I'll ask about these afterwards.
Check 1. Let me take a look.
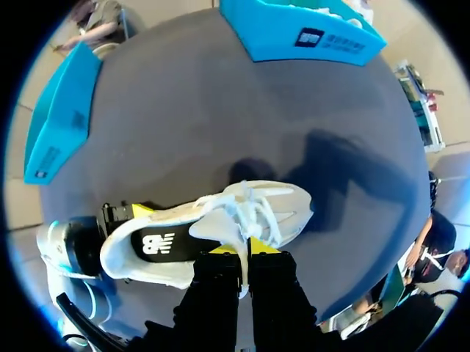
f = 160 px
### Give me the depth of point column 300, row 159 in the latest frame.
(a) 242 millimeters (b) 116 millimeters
(a) 242 millimeters

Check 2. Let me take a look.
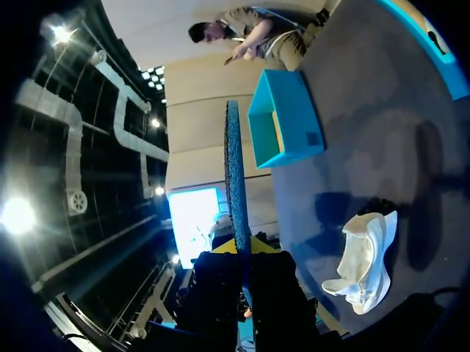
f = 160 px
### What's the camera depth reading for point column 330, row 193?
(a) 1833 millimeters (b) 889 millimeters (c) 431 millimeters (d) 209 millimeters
(c) 431 millimeters

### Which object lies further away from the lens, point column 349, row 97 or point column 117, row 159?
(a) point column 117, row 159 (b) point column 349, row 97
(a) point column 117, row 159

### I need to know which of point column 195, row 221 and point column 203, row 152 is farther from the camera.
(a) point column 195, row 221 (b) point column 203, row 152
(b) point column 203, row 152

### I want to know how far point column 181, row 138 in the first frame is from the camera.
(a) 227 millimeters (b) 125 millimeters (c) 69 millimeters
(a) 227 millimeters

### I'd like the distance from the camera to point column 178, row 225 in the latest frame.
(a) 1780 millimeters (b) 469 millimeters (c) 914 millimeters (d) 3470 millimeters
(a) 1780 millimeters

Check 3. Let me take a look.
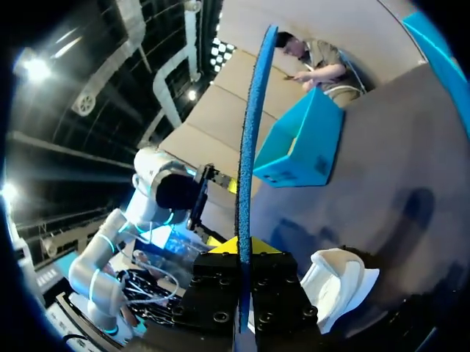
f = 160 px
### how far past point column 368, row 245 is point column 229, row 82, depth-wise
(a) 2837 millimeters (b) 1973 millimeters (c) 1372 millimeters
(b) 1973 millimeters

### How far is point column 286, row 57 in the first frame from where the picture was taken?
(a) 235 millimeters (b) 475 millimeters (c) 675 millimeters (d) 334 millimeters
(a) 235 millimeters

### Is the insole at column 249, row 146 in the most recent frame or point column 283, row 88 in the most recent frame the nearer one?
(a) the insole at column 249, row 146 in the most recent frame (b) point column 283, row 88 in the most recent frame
(a) the insole at column 249, row 146 in the most recent frame

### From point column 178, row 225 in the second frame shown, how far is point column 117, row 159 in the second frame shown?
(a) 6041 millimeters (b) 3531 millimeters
(b) 3531 millimeters

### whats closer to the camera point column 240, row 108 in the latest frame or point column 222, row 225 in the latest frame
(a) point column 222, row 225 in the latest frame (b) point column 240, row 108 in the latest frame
(a) point column 222, row 225 in the latest frame

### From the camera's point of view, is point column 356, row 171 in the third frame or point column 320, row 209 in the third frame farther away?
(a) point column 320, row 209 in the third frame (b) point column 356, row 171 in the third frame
(a) point column 320, row 209 in the third frame

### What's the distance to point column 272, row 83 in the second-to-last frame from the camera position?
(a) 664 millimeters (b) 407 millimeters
(b) 407 millimeters

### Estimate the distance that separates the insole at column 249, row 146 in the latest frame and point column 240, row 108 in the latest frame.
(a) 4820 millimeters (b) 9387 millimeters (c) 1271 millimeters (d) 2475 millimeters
(d) 2475 millimeters

